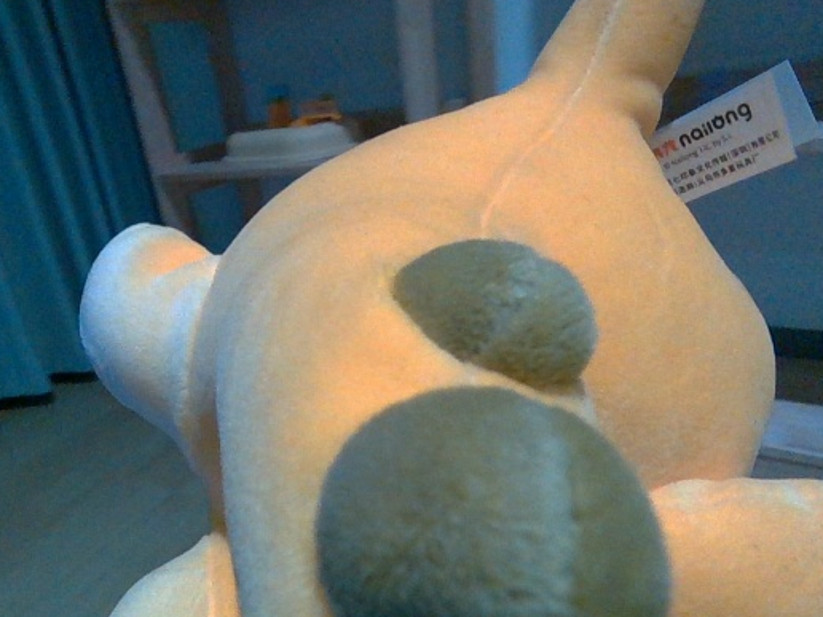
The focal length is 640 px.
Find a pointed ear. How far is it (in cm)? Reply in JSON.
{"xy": [616, 42], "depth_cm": 13.4}
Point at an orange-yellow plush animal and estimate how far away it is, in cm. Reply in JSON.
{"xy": [456, 326], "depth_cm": 6.9}
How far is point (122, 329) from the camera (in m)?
0.139
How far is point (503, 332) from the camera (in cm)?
6.7
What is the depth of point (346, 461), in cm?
6.6
